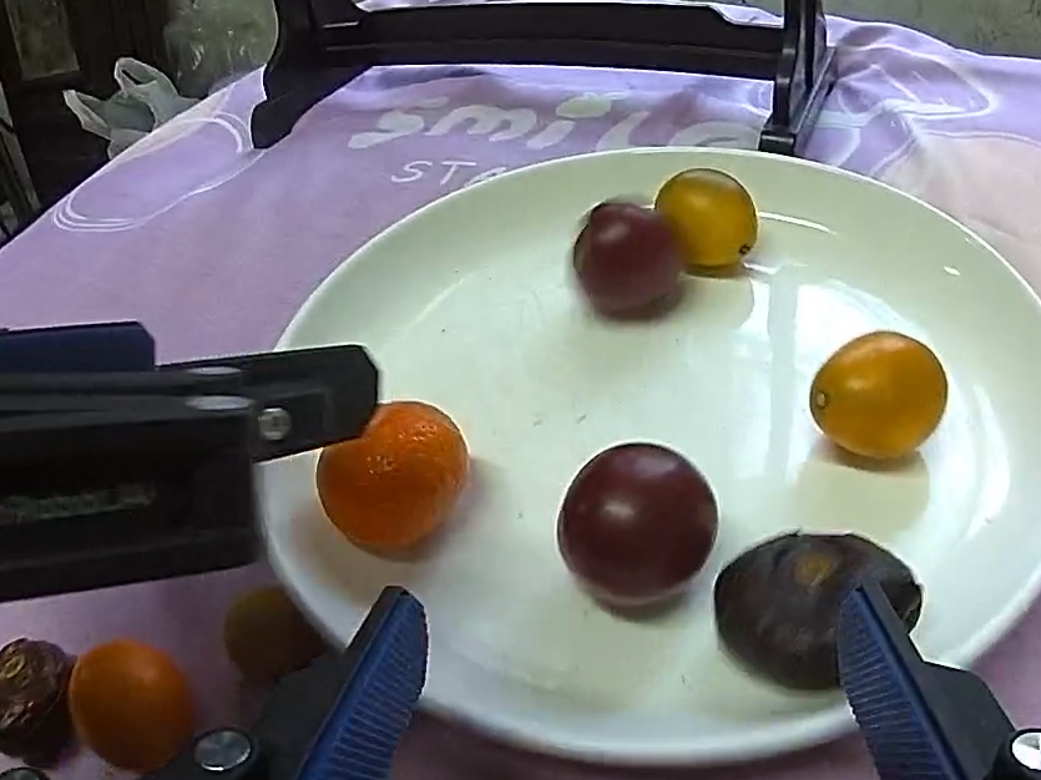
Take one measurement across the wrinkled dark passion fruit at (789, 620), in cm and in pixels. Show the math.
True size ≈ 4.2 cm
Endpoints: (739, 663), (878, 545)
Size in pixels = √((878 − 739)² + (663 − 545)²) = 182 px
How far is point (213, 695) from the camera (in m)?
0.184
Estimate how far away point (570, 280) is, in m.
0.296
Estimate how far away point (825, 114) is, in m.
0.397
